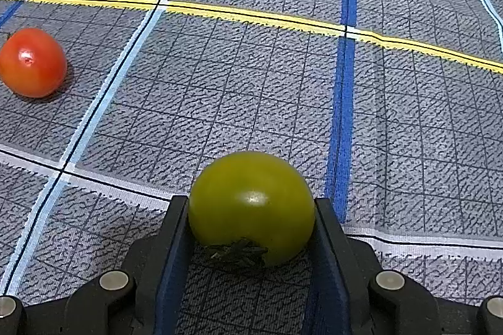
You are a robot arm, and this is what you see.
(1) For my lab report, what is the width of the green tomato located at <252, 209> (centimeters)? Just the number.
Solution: 3.5
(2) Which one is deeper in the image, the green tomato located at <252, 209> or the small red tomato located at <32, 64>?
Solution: small red tomato
